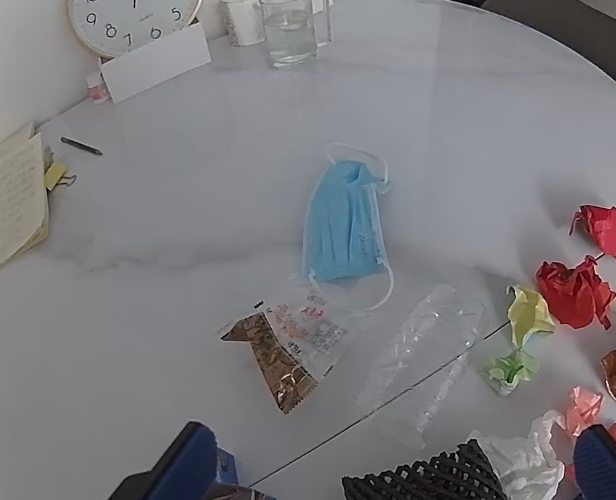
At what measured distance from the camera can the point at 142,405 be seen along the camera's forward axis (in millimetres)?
366

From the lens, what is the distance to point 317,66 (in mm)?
684

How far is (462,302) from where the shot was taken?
0.381 meters

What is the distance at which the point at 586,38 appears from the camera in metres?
0.669

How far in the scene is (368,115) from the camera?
1.894ft

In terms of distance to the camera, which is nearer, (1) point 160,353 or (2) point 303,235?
(1) point 160,353

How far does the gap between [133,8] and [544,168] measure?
0.731 m

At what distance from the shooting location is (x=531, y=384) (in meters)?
0.321

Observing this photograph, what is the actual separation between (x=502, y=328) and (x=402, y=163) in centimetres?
23.7

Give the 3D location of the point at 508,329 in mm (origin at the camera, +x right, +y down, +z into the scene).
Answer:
(177, 69, 356)

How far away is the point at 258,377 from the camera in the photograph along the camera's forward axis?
1.203 ft

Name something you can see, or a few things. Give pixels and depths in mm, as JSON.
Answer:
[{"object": "table", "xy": [117, 291], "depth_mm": 453}]

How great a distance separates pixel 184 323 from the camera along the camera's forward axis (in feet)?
1.354

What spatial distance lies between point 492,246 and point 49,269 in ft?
1.719

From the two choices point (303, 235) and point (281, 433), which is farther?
point (303, 235)

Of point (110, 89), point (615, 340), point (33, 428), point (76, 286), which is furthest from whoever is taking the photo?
point (110, 89)

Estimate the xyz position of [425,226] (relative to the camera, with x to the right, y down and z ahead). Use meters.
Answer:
(0.120, -0.025, 0.442)

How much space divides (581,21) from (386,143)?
1.883 ft
